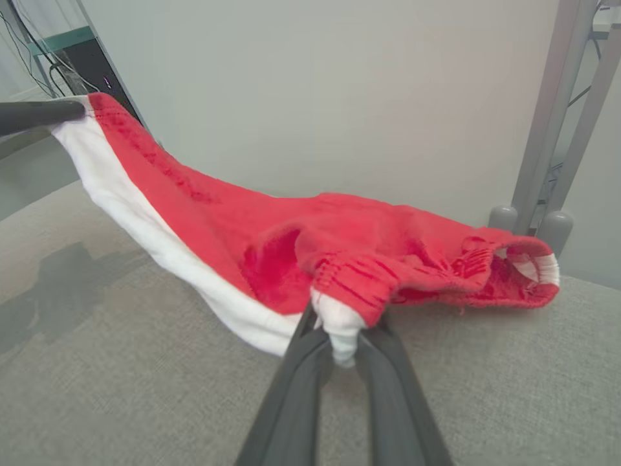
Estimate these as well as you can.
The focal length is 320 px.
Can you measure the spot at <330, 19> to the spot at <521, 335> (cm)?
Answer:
42.2 cm
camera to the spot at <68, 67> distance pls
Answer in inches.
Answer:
42.8 in
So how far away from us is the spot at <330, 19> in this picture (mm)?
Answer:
410 mm
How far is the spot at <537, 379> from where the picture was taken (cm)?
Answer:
18.3 cm
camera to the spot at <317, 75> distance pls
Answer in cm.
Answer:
48.3 cm
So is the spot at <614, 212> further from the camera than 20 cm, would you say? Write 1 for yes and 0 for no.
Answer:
1
